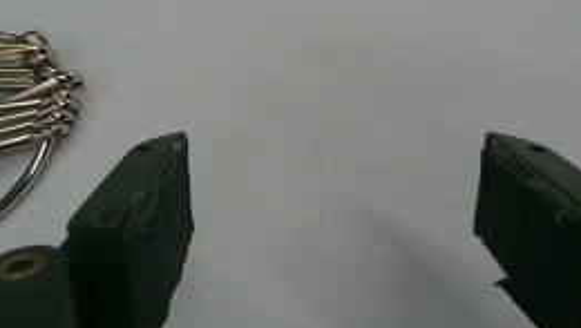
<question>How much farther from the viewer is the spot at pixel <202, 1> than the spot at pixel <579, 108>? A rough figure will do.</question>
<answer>0.04 m.</answer>
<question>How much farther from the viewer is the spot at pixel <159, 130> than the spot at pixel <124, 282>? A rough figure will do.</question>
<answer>0.09 m.</answer>
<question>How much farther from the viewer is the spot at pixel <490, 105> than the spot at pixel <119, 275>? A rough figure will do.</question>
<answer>0.09 m.</answer>
